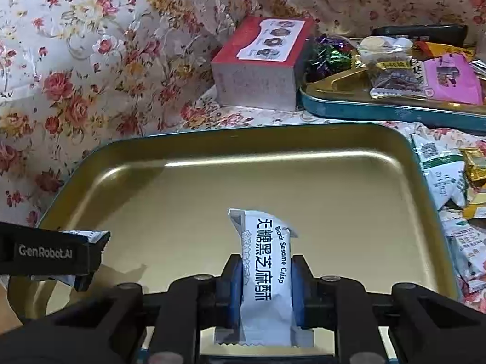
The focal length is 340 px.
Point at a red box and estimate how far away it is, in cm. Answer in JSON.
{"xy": [259, 69], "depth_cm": 37.3}
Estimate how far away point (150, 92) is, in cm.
36.5
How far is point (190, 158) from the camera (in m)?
0.339
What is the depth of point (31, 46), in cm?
24.0
